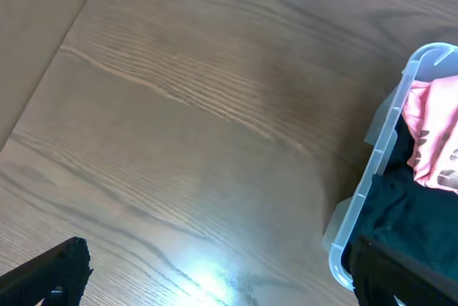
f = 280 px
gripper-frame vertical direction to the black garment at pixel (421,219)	down
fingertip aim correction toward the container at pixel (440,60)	261 millimetres right and 30 millimetres up
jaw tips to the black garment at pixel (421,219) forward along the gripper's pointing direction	148 millimetres
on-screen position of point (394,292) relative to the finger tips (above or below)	below
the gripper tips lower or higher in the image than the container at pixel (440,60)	lower
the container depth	312 millimetres
